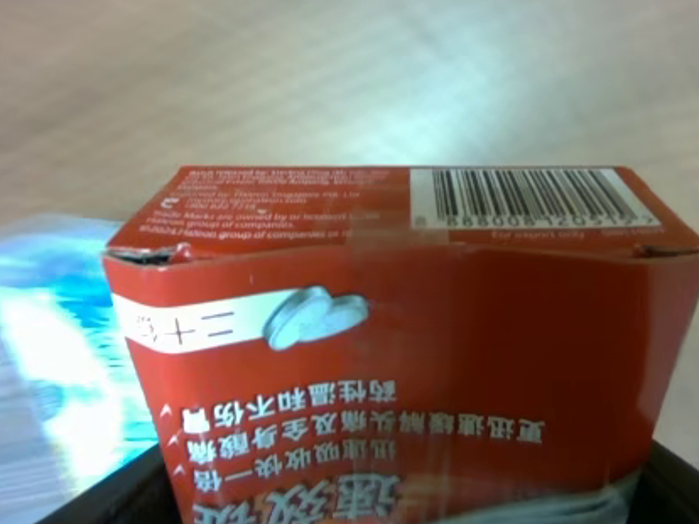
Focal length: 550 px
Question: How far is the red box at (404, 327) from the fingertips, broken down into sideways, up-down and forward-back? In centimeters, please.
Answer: Move 0.1 centimeters right, 3.6 centimeters up and 1.6 centimeters back.

